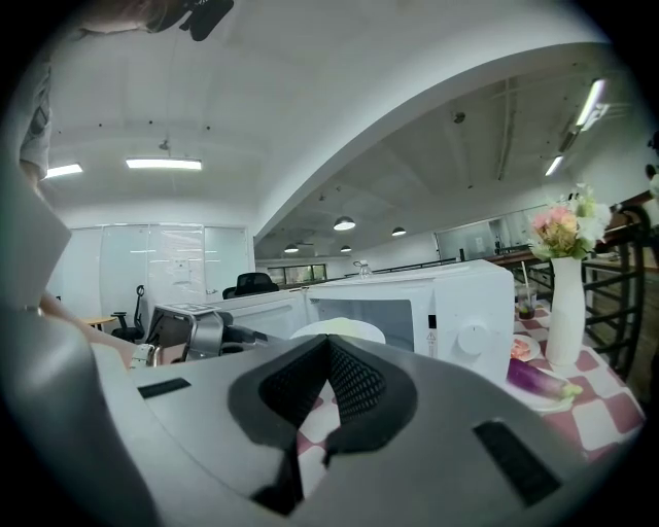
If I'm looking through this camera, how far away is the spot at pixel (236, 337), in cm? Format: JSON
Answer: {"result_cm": 15.2}
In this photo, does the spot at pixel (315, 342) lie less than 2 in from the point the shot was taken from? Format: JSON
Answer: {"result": false}
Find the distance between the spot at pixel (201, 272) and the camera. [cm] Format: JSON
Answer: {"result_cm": 261.1}
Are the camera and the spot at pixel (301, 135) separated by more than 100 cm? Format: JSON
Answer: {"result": true}
